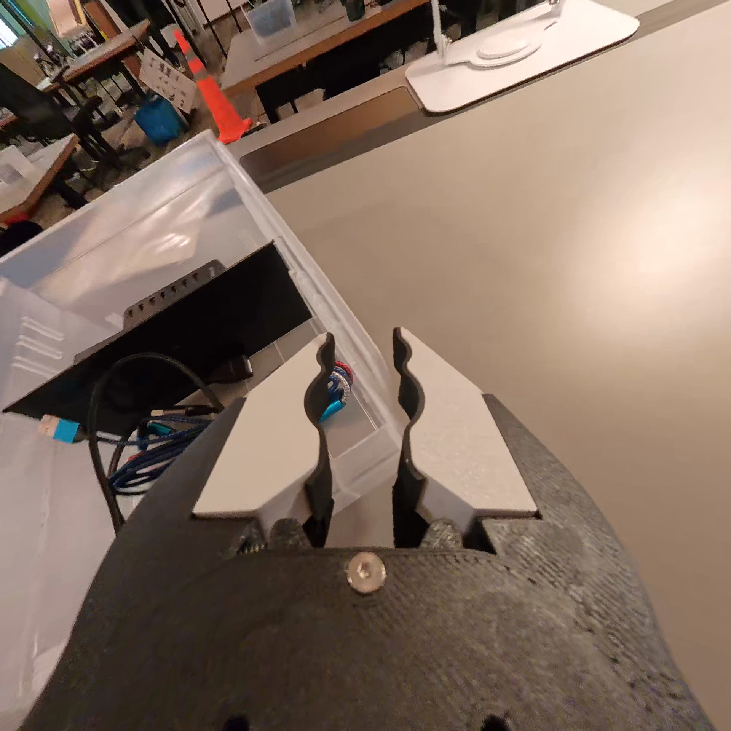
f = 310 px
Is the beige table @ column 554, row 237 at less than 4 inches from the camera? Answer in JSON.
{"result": false}

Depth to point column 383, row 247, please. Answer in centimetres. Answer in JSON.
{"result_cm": 27.8}

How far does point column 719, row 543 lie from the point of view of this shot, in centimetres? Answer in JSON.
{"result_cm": 13.0}

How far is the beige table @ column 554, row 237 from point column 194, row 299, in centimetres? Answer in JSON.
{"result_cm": 25.8}

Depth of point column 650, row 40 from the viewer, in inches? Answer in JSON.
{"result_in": 12.1}

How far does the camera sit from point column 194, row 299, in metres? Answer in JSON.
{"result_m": 0.195}

